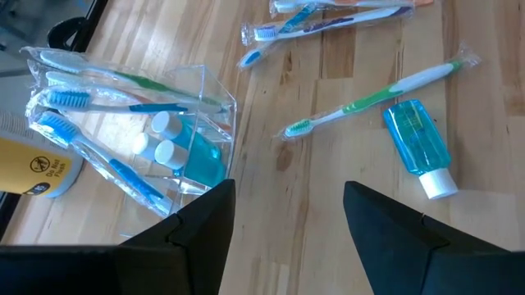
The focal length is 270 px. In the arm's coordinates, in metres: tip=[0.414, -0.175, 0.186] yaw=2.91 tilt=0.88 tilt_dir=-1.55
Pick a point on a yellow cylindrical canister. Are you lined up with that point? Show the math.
Yellow cylindrical canister: at (37, 167)
Going straight down, the gripper lands at: (326, 250)
Gap right in the image ≈ -0.380 m
Gap up in the image ≈ 0.118 m
Image right, in the arm's axes = (cos(yaw), sin(yaw)) = (cos(2.91), sin(2.91)) = (-0.973, 0.230)
Image up, in the arm's axes = (-sin(yaw), cos(yaw)) = (-0.230, -0.973)
Move = gap right × image right + gap up × image up = -0.380 × (-0.973, 0.230) + 0.118 × (-0.230, -0.973) = (0.343, -0.202) m
New position = tip + move = (0.414, -0.175) + (0.343, -0.202) = (0.757, -0.377) m
Length of the move = √(0.343² + (-0.202)²) = 0.398 m
Lined up (within 0.02 m)? 0.398 ≥ 0.02, so no
